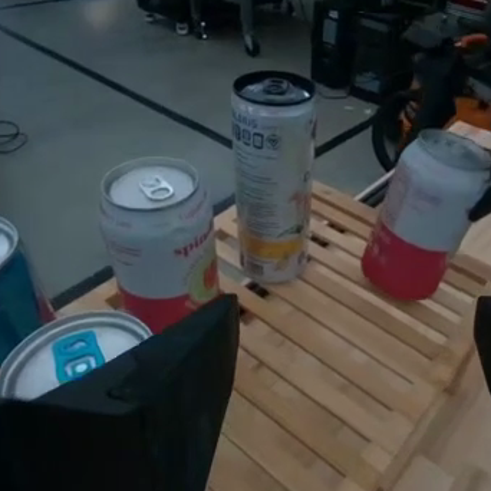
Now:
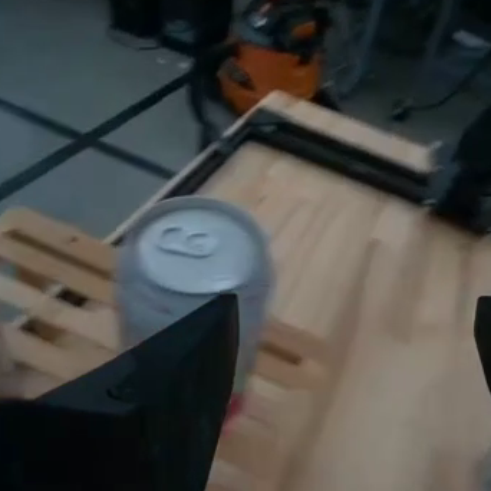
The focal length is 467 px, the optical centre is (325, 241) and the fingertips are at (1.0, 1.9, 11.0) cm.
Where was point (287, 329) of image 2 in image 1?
[477, 263]
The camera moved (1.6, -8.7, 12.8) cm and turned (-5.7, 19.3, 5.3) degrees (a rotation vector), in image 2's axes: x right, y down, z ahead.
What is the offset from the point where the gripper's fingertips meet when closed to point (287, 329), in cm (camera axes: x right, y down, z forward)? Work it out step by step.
Match in image 1: (477, 263)
Lens distortion: small
With the camera's turn undone = (477, 263) rotated by (5.7, -19.3, -5.3) degrees = (314, 210)
Shift in y = 210 - 329 = -119 px
Pixels from centre = 210 - 241 = -31 px
Depth = (focal length * move down - pixels from centre * move ahead) / shift = (467 * (-8.7) - (-31) * 12.8) / (-119) = (-4062.9 - (-396.8)) / (-119) = -3666.1 / (-119) = 30.8 cm
Right of the camera = (x - centre x) * depth / focal length = (287 - 325) * 30.8 / 467 = -2.5 cm
Down from the camera = (y - centre y) * depth / focal length = (329 - 241) * 30.8 / 467 = 5.8 cm
From the fingertips = (right, down, depth) - fingertips = (-2.5, 5.8, 30.8) - (1.0, 1.9, 11.0) = (-3.5, 3.9, 19.8) cm
Between the fingers? no
